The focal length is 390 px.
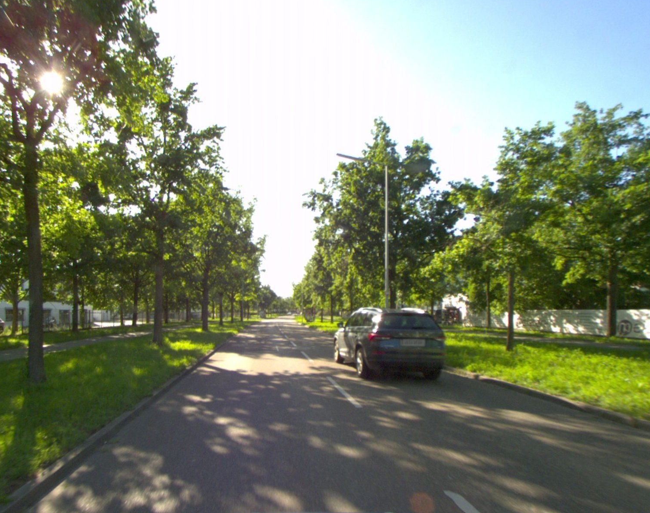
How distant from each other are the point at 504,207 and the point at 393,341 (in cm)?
777

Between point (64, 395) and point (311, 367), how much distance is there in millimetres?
6634

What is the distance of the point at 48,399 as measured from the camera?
6.01 metres

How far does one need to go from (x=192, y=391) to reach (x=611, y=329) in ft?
74.4

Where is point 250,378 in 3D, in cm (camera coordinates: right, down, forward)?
(-193, 307, 948)

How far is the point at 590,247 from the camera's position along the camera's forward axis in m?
21.2

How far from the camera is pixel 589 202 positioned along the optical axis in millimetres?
14299

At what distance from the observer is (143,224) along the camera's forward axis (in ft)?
44.2

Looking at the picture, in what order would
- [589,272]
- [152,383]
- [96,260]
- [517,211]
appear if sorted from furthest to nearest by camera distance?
1. [589,272]
2. [96,260]
3. [517,211]
4. [152,383]

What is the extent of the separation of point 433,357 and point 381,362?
1.04 m

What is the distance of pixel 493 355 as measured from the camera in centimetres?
1364

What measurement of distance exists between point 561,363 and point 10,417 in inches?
513

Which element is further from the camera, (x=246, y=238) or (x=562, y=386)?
(x=246, y=238)

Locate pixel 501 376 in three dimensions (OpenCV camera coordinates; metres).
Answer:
(3.93, 2.82, 9.62)

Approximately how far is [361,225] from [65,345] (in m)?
17.1

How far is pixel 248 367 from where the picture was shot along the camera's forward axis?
11.5 m

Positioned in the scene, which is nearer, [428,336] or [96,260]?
[428,336]

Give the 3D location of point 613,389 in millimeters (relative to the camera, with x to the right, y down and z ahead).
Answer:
(5395, 2607, 8360)

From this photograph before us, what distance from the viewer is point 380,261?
80.9ft

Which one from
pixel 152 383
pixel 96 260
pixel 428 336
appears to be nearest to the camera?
pixel 428 336

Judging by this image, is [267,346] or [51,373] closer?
[51,373]

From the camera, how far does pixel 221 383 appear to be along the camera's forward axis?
8891mm

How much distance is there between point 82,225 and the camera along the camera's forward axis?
8.48m
